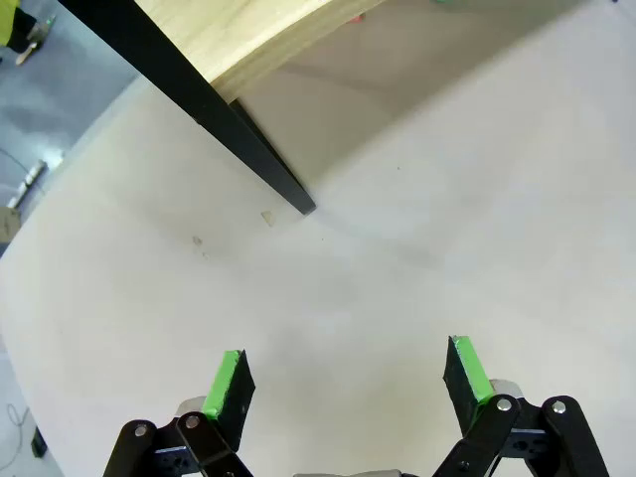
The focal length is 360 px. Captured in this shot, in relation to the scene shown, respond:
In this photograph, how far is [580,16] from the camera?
22.9 centimetres

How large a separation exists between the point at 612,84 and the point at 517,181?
0.489 feet

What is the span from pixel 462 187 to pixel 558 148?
87mm

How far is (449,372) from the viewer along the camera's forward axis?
0.410 ft

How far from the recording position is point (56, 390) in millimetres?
282

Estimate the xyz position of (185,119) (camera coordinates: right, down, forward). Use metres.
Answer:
(-0.119, -0.108, 0.284)

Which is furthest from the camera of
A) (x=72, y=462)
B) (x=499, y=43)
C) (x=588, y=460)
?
(x=72, y=462)

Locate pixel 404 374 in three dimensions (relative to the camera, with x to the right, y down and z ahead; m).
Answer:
(0.055, 0.086, 0.226)

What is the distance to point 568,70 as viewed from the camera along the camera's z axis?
22.7 centimetres

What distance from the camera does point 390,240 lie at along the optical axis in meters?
0.24

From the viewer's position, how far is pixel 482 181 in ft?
0.76

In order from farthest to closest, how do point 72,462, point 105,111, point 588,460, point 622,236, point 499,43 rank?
point 105,111
point 72,462
point 499,43
point 622,236
point 588,460

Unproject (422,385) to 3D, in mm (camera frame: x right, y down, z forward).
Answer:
(67, 93, 223)

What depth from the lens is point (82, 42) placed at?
5.286ft

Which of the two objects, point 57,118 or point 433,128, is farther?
point 57,118

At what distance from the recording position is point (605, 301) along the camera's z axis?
20.3cm

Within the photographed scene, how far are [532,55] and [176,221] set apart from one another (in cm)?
32.4

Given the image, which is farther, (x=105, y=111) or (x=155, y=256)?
(x=105, y=111)

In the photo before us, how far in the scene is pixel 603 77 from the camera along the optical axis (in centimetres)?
22.0

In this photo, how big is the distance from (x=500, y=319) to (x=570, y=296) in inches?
2.26

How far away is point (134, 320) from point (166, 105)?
19.2cm

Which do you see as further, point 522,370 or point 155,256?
point 155,256

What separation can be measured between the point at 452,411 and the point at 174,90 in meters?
0.24
